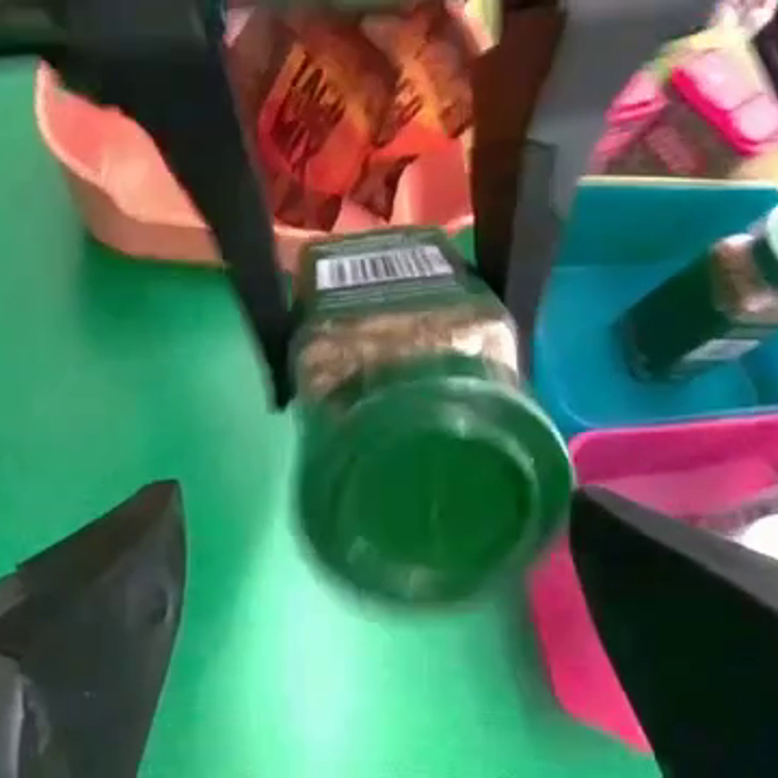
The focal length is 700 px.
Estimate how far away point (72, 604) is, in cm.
6.7
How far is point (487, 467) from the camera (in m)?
0.103
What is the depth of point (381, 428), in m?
0.102
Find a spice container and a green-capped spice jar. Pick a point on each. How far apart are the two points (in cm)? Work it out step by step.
Spice container: pixel (744, 292), depth: about 32.3 cm
Green-capped spice jar: pixel (435, 474), depth: about 10.4 cm
Offset across the image: about 18.9 cm
Depth offset = 32.3 - 10.4 = 21.9 cm
Straight-line distance = sqrt(offset across the image^2 + depth offset^2) = sqrt(18.9^2 + 21.9^2) = 28.9 cm
